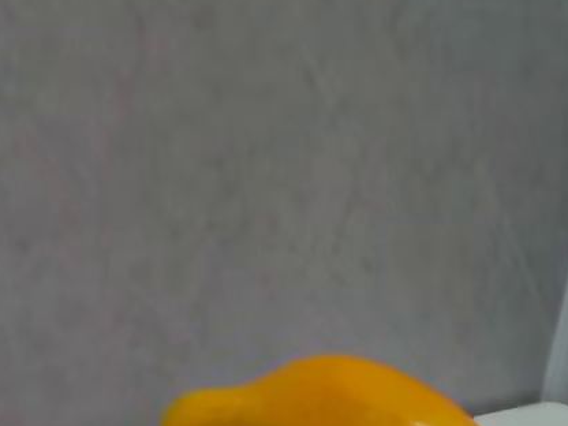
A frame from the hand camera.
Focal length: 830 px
- how far away is pixel (x=460, y=340) from the camera in this shot
Tell me briefly.
- Pixel (x=460, y=340) has a depth from the camera of 763 mm.
- How far does the dim grey wall at (x=205, y=120) lie from the point of view of this shot? Tell me briefly.
- The distance from the camera to the dim grey wall at (x=205, y=120) is 543 mm.
- depth from camera for pixel (x=51, y=30)
Tell me briefly.
- Pixel (x=51, y=30) sits 471 mm from the camera.
- Please tell me the depth of pixel (x=444, y=49) as seen from the camera. Tell me briefly.
- The camera sees pixel (x=444, y=49) at a depth of 644 mm.
- pixel (x=62, y=264) or pixel (x=370, y=254) nearer to camera
Tell me briefly.
- Looking at pixel (x=62, y=264) and pixel (x=370, y=254), the camera sits closer to pixel (x=62, y=264).
- Camera distance of pixel (x=195, y=154)? Tell me briefly.
- Pixel (x=195, y=154) is at a depth of 546 mm.
